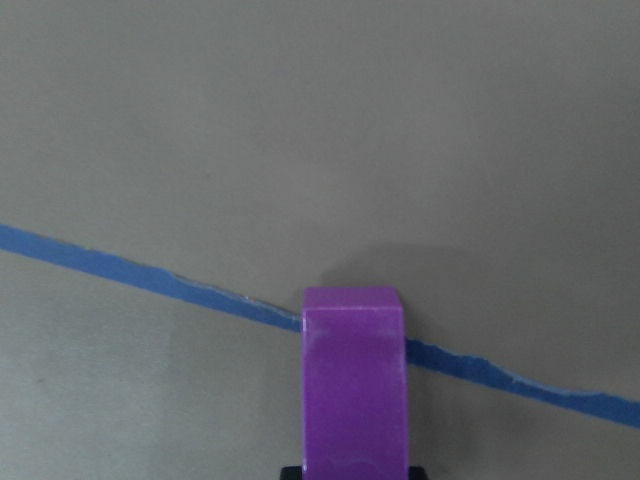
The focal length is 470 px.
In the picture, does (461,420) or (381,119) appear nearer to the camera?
(381,119)

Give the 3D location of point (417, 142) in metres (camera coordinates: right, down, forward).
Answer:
(0.031, -0.032, 0.147)

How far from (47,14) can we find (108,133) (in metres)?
0.041

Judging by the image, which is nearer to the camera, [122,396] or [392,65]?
[392,65]

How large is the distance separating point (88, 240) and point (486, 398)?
0.153m

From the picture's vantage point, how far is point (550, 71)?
0.451ft

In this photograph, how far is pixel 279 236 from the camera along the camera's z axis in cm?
15.9

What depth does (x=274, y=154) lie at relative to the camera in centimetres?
15.3

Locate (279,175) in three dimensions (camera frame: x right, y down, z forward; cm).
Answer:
(-1.4, -2.2, 15.4)

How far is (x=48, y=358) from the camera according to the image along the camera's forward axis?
181 mm

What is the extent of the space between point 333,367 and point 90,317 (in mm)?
100

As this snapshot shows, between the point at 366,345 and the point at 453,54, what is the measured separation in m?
0.090

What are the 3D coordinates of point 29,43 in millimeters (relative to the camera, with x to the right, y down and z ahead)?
(-96, -66, 153)

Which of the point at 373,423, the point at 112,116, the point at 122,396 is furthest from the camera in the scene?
the point at 122,396

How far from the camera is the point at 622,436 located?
0.163m

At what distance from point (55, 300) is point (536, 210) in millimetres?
173

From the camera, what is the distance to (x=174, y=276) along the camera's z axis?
0.168 m

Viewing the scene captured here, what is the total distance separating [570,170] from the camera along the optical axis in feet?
0.471

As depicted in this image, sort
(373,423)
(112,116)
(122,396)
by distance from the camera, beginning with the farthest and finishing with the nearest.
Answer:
(122,396) → (112,116) → (373,423)

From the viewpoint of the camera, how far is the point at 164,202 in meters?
0.161

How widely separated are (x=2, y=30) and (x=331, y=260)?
0.438 ft

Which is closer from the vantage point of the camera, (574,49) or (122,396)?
(574,49)

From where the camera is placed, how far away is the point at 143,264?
0.550 feet
